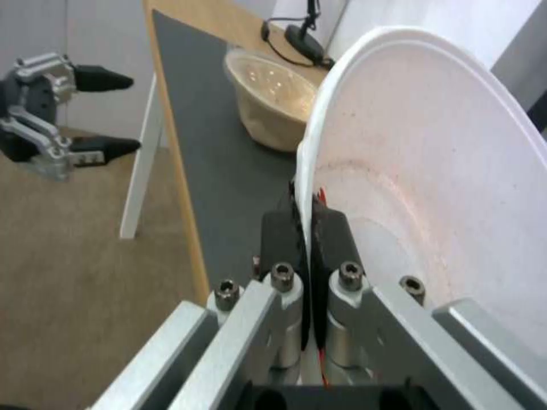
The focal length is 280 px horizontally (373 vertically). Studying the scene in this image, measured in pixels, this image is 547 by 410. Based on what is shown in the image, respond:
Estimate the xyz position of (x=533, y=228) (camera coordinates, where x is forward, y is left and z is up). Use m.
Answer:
(0.184, -0.175, -0.013)

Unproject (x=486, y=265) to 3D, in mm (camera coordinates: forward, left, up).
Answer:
(200, -156, -34)

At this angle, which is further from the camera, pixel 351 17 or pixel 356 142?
pixel 351 17

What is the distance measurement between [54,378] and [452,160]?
41.09 inches

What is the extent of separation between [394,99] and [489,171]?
8.1cm

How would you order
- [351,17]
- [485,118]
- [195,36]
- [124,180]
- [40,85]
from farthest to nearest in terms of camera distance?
[124,180]
[351,17]
[195,36]
[40,85]
[485,118]

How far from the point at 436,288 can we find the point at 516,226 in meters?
0.061

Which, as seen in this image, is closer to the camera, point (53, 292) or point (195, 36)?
point (195, 36)

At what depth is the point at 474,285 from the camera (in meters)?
0.202

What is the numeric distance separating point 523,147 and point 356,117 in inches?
4.46

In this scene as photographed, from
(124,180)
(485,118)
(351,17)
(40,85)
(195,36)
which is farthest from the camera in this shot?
(124,180)

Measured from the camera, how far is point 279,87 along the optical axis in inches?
19.93

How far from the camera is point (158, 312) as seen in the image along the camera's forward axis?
3.365 feet

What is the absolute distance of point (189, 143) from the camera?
0.397m

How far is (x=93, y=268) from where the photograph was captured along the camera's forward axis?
3.307ft

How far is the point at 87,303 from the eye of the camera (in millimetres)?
932

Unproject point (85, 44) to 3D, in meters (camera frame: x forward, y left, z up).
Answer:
(1.136, 0.781, 0.496)

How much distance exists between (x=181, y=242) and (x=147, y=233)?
0.144 m

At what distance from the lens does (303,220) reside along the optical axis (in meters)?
0.113

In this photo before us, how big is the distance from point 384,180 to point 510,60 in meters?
0.699

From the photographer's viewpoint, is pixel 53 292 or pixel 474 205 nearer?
pixel 474 205

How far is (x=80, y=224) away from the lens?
107.9 cm

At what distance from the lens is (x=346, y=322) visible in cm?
8.6
